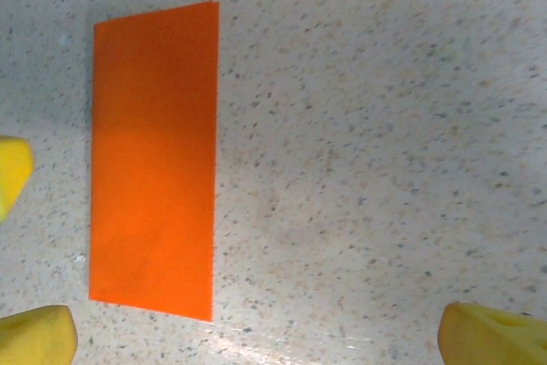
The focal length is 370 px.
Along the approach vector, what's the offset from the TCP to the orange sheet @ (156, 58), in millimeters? About 186 mm.
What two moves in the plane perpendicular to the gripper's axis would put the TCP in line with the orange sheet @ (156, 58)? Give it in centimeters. 6.4 cm to the left / 4.1 cm up.
